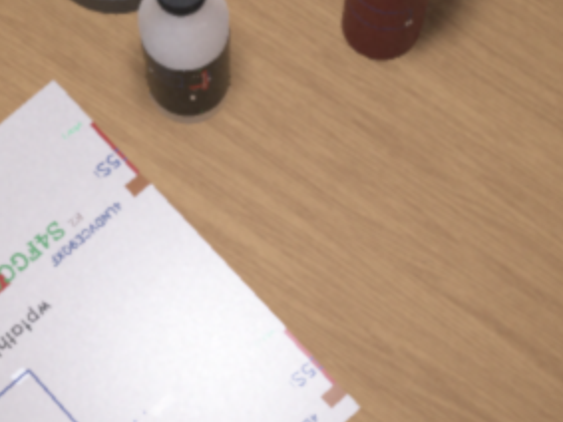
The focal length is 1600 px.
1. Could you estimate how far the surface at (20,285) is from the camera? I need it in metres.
1.025 meters
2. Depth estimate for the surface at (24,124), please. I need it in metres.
1.056 meters
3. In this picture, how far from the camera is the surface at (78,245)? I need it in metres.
1.034 meters
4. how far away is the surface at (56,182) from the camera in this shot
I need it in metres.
1.045 meters
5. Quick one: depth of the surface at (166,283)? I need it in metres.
1.028 meters
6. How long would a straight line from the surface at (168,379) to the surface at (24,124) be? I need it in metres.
0.196 meters
